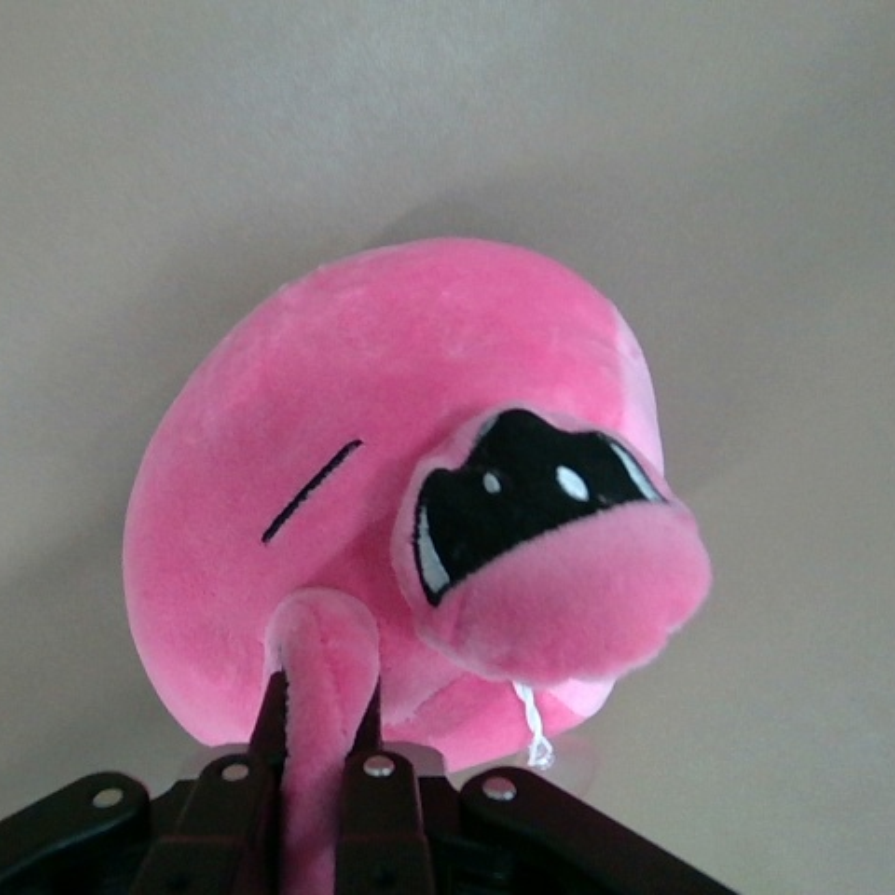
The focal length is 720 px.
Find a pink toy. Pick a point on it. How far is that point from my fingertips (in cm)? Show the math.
Where the fingertips would meet: pixel (323, 713), depth ≈ 16.4 cm
Pink toy: pixel (401, 485), depth ≈ 17.4 cm
Forward = object depth - fingertip depth = 17.4 - 16.4 = 1.0 cm
Right of the fingertips ≈ 1.8 cm
Down from the fingertips ≈ -5.1 cm
Straight-line distance = sqrt(forward^2 + right^2 + down^2) = sqrt(1.0^2 + 1.8^2 + (-5.1)^2) = 5.5 cm
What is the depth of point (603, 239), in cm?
28.0
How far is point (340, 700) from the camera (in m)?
0.143
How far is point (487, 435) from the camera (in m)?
0.163
